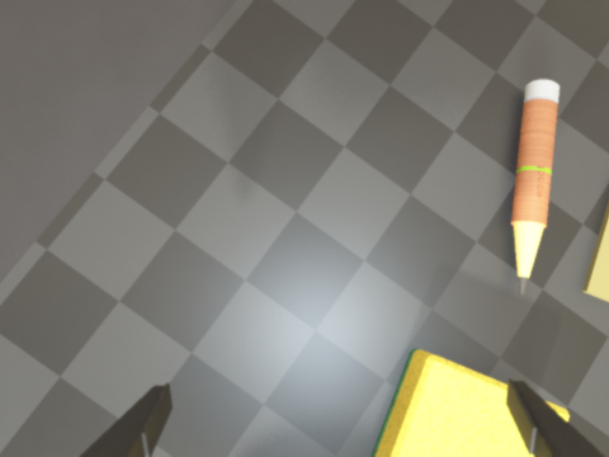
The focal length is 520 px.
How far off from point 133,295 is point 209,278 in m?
0.030

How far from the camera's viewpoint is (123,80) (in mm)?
227

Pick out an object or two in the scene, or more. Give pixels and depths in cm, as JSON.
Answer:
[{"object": "marker", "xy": [533, 172], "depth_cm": 21.2}]

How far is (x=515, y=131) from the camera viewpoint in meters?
0.228

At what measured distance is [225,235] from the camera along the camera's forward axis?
0.717 ft

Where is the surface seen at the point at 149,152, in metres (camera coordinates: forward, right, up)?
(0.222, -0.064, 0.031)

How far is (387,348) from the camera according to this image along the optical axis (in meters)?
0.214

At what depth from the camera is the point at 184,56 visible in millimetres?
229

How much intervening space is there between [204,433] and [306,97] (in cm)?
14.4

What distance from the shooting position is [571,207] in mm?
224

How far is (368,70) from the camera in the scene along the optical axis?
0.230 metres

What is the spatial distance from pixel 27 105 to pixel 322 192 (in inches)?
4.96

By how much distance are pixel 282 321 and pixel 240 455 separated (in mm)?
53

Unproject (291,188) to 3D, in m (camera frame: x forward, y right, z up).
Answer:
(0.222, -0.005, 0.017)

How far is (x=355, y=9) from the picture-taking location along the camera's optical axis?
0.234m
